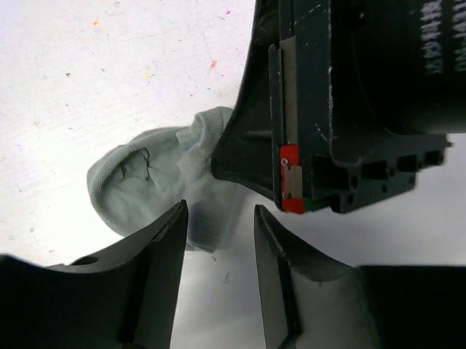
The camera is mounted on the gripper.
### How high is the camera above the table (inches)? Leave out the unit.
7.4

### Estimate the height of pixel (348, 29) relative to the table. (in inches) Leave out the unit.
5.0

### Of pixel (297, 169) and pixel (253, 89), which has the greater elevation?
pixel (297, 169)

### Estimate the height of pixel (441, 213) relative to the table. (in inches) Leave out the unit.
0.0

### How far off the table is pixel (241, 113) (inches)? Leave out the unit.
2.3

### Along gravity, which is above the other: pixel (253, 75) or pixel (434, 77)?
pixel (434, 77)

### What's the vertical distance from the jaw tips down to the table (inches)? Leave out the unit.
1.5

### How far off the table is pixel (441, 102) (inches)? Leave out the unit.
5.1

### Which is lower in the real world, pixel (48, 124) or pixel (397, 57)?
pixel (48, 124)

